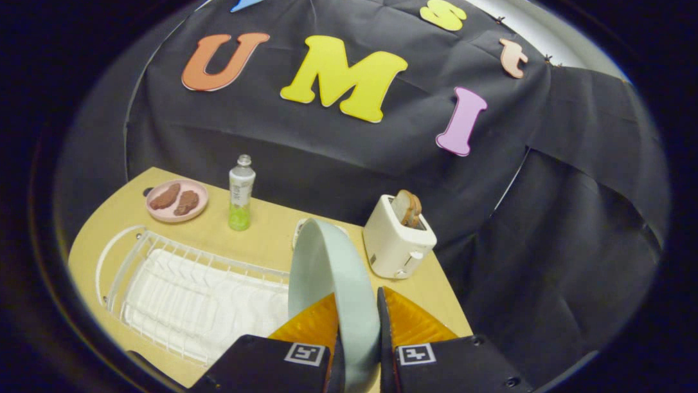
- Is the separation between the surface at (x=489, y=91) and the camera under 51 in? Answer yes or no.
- Yes
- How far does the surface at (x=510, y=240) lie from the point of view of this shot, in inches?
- 26.3 in
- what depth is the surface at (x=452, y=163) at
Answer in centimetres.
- 72.4 cm
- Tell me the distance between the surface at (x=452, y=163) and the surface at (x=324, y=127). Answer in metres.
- 0.497 m
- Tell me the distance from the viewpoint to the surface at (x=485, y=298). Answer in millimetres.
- 659 mm
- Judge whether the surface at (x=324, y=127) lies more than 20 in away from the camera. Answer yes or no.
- Yes
